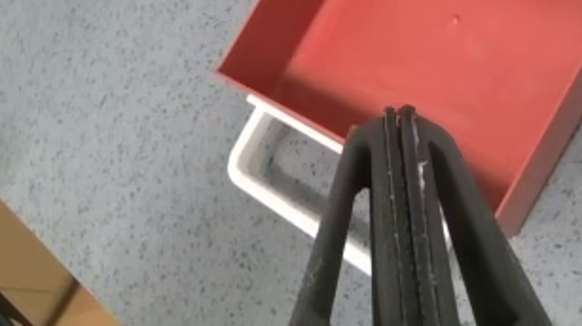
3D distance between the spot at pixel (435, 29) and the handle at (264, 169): 0.146 metres.
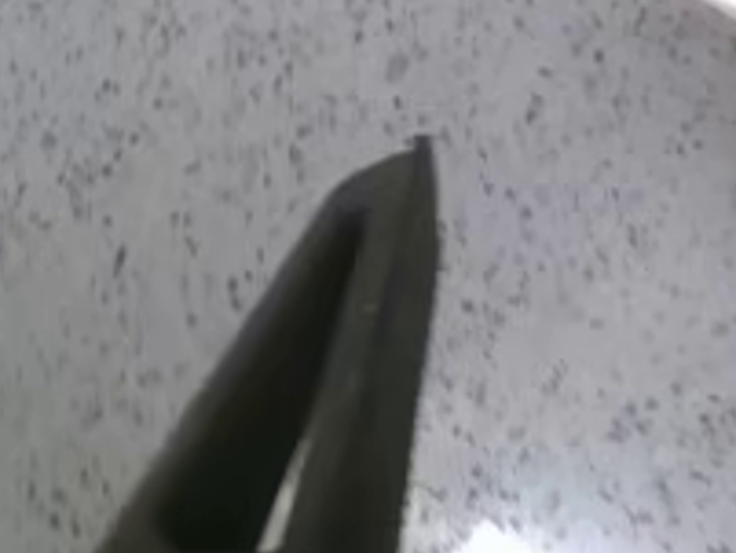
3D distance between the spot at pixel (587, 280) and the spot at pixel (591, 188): 0.023 metres.
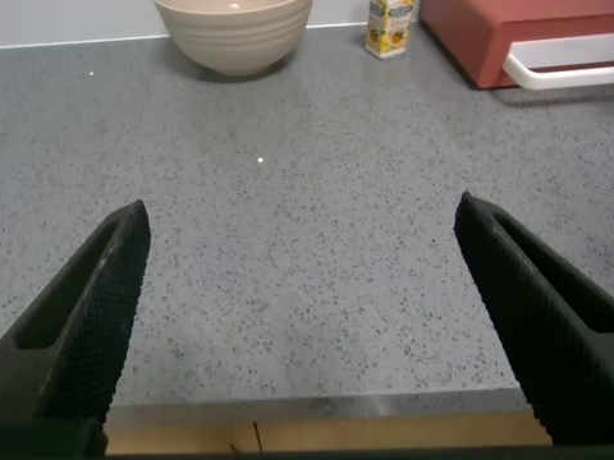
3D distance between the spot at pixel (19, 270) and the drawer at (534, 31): 0.549 metres.
